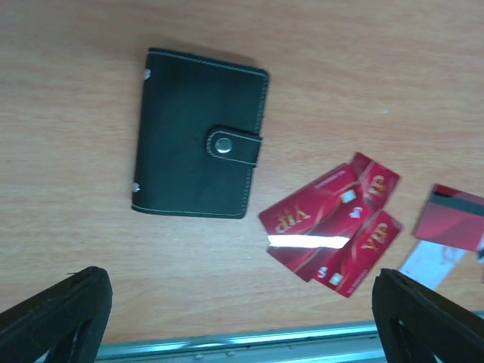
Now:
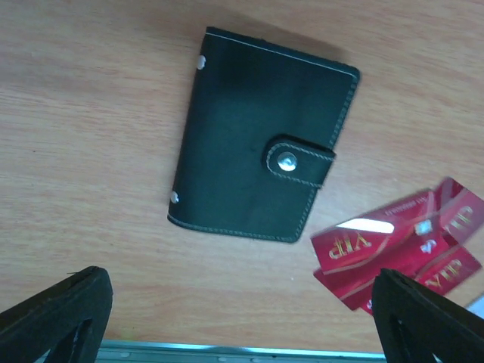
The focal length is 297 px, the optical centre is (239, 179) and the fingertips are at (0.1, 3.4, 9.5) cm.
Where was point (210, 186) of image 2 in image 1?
[164, 173]
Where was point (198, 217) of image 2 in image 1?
[157, 202]
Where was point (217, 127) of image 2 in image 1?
[164, 123]
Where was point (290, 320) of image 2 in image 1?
[254, 299]
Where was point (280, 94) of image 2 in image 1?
[212, 93]
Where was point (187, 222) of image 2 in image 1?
[148, 207]
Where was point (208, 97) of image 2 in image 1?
[155, 101]
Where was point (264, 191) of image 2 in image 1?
[209, 173]
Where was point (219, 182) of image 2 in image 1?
[172, 169]
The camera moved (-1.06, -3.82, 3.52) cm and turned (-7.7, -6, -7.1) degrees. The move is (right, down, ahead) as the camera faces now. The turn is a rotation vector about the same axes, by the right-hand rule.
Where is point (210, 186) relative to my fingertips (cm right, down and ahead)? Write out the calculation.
Match in image 1: (164, 173)
Lens distortion: small
Without the rotation = (164, 173) rotated by (7.7, 6, 7.1) degrees = (199, 126)
Shift in y = 126 - 186 = -60 px
Pixels from centre = 126 - 179 = -53 px
Depth = (focal length · move down - pixels from centre · move ahead) / shift = (297 · (-3.82) - (-53) · 3.52) / (-60) = (-1134.54 - (-186.56)) / (-60) = -947.98 / (-60) = 15.8 cm
Right of the camera = (x - centre x) · depth / focal length = (210 - 239) · 15.8 / 297 = -1.5 cm
Down from the camera = (y - centre y) · depth / focal length = (186 - 179) · 15.8 / 297 = 0.4 cm
From the fingertips = (right, down, depth) - fingertips = (-1.5, 0.4, 15.8) - (0.1, 3.4, 9.5) = (-1.6, -3.0, 6.3) cm
Would the fingertips close on that exact spot? no
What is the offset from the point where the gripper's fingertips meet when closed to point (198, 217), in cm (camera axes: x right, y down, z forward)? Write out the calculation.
Match in image 1: (157, 202)
Lens distortion: small
Without the rotation = (157, 202) rotated by (7.7, 6, 7.1) degrees = (190, 154)
Shift in y = 154 - 217 = -63 px
Pixels from centre = 154 - 179 = -25 px
Depth = (focal length · move down - pixels from centre · move ahead) / shift = (297 · (-3.82) - (-25) · 3.52) / (-63) = (-1134.54 - (-88)) / (-63) = -1046.54 / (-63) = 16.6 cm
Right of the camera = (x - centre x) · depth / focal length = (198 - 239) · 16.6 / 297 = -2.3 cm
Down from the camera = (y - centre y) · depth / focal length = (217 - 179) · 16.6 / 297 = 2.1 cm
From the fingertips = (right, down, depth) - fingertips = (-2.3, 2.1, 16.6) - (0.1, 3.4, 9.5) = (-2.4, -1.3, 7.1) cm
Would the fingertips close on that exact spot? no
